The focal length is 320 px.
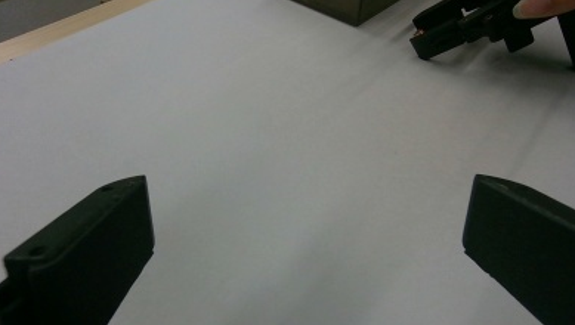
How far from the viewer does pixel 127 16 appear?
37.1 centimetres

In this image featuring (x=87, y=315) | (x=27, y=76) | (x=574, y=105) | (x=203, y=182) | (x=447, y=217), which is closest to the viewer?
(x=87, y=315)

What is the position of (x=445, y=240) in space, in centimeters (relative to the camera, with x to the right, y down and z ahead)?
(9.3, 4.6, 19.0)

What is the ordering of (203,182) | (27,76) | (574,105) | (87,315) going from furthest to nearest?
(27,76) > (574,105) > (203,182) > (87,315)

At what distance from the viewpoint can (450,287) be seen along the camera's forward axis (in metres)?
0.17

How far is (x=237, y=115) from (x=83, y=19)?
11.07 inches

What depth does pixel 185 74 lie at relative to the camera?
11.77 inches

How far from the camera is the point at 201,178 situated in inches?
8.76

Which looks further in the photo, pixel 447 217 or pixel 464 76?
pixel 464 76

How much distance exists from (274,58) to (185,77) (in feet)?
0.28

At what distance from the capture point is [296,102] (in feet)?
0.89

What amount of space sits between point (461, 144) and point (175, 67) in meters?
0.26

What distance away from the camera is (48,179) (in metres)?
0.22

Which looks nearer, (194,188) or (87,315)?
(87,315)

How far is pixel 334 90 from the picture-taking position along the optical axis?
11.03 inches

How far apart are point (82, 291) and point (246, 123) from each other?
0.666 ft

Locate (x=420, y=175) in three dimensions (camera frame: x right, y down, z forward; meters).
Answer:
(0.091, 0.009, 0.221)

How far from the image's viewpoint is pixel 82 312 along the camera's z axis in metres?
0.06

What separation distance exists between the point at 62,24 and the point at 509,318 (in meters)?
0.51

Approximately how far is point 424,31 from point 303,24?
125 mm

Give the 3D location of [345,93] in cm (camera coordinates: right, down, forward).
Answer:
(4.9, -5.9, 27.7)

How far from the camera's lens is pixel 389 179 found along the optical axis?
21.9 cm

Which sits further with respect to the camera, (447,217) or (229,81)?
(229,81)
